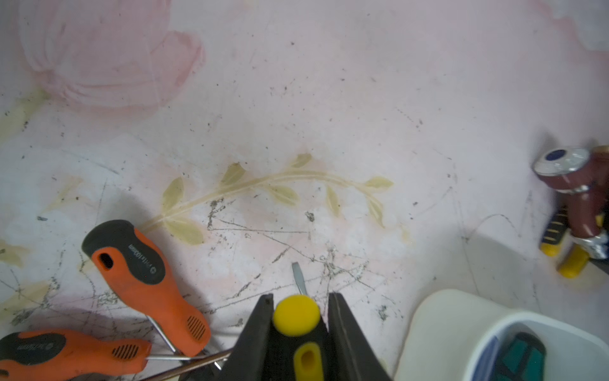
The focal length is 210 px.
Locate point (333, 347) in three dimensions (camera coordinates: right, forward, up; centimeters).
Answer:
(1.0, 6.5, -4.6)

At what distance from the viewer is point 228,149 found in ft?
0.555

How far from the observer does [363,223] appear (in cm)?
19.5

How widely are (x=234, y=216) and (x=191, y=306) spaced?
67 mm

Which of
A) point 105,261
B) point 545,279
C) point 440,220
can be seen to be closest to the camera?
point 105,261

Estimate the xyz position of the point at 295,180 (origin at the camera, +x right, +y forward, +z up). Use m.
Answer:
(-0.004, 0.181, 0.004)

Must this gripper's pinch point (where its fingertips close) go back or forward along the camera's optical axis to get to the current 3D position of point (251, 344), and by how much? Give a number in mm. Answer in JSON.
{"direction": "back", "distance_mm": 37}

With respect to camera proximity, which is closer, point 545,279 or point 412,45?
point 412,45

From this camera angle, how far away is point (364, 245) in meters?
0.195

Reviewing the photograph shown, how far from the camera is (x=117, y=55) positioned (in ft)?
0.499

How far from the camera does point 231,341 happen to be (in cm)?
17.1

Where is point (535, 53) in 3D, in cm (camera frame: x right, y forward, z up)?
(26.6, 24.0, 14.0)

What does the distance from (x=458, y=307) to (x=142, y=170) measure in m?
0.265

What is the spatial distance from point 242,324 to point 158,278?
2.90 inches

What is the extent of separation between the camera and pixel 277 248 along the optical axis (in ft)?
0.583

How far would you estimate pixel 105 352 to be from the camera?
0.450 ft

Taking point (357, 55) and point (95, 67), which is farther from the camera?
point (357, 55)

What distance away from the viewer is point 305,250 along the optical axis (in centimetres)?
18.3

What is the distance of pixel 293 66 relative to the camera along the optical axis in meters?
0.180

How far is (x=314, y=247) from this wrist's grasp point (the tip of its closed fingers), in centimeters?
9.0

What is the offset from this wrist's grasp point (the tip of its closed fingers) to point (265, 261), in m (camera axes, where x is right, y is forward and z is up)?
(-0.029, 0.080, -0.008)

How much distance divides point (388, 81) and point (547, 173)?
19.3 cm

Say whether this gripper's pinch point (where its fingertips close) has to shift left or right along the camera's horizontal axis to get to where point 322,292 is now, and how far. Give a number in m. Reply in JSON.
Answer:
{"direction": "right", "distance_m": 0.019}

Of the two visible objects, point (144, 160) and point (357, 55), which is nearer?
point (144, 160)

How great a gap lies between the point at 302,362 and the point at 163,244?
14.2 cm

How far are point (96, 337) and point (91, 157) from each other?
4.71 inches

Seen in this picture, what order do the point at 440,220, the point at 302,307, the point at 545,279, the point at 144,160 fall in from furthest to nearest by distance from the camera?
1. the point at 545,279
2. the point at 440,220
3. the point at 144,160
4. the point at 302,307
